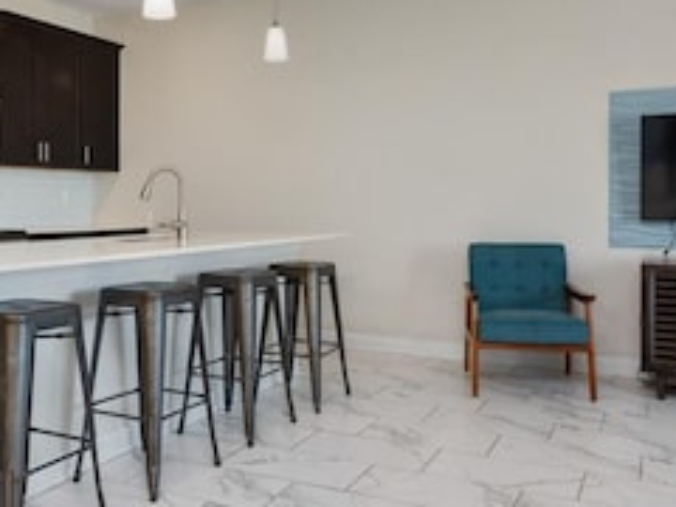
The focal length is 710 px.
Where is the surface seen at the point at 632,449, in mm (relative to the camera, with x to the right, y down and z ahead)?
(1312, 852, 3363)

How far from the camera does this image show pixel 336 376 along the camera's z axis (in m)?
4.68

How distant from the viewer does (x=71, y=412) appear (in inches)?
116

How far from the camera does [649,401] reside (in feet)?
13.6

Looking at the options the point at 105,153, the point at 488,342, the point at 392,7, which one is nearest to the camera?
the point at 488,342

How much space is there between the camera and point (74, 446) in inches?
117

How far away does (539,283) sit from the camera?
4574 mm

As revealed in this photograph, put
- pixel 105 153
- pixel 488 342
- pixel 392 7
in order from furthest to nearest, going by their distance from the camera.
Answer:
1. pixel 105 153
2. pixel 392 7
3. pixel 488 342

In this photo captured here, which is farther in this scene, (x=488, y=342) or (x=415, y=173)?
(x=415, y=173)

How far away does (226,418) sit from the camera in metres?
3.74

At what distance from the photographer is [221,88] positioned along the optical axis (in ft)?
18.7

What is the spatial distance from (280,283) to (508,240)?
5.88ft

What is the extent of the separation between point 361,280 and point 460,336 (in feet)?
2.64

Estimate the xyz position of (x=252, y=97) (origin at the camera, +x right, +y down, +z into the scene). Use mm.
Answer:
(-696, -1277, 5592)

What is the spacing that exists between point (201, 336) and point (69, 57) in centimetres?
346

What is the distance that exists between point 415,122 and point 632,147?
4.69 feet

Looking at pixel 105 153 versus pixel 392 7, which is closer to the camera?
pixel 392 7

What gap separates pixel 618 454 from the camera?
3291mm

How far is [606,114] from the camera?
14.8ft

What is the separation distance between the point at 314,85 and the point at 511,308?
2.21m

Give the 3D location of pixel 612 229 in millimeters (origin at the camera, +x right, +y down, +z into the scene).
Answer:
(1714, -180, 4557)

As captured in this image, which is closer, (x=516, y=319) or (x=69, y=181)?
(x=516, y=319)

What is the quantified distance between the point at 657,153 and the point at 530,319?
1.27 meters
